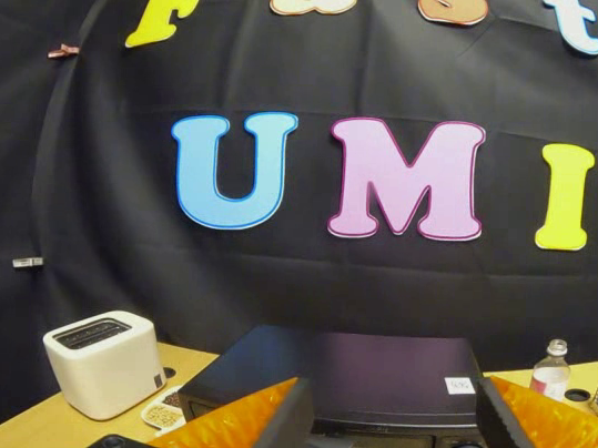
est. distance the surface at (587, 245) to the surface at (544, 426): 0.938 metres.
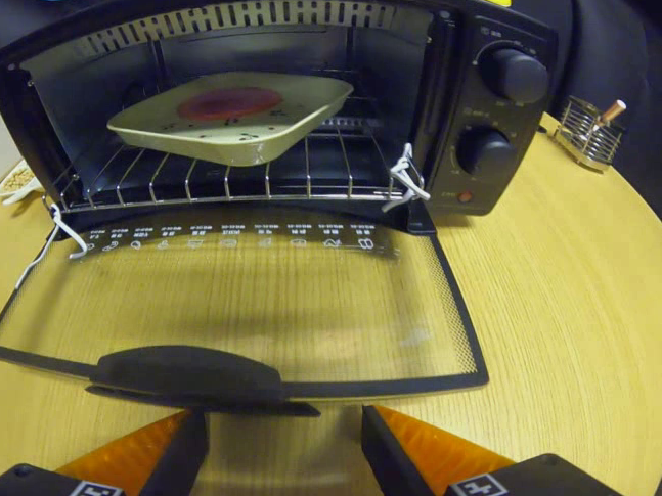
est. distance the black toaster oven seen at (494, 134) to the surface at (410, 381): 0.169 metres.
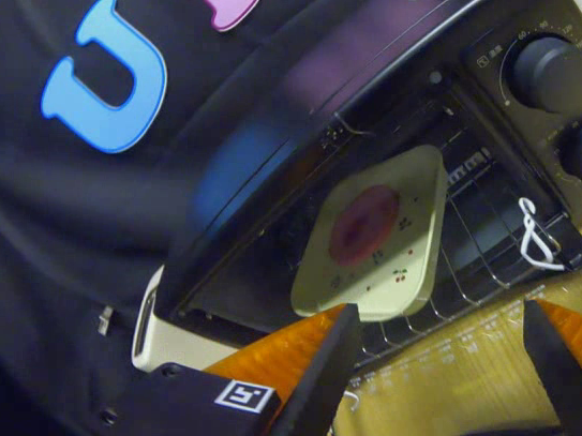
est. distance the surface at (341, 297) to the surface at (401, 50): 0.171 metres.
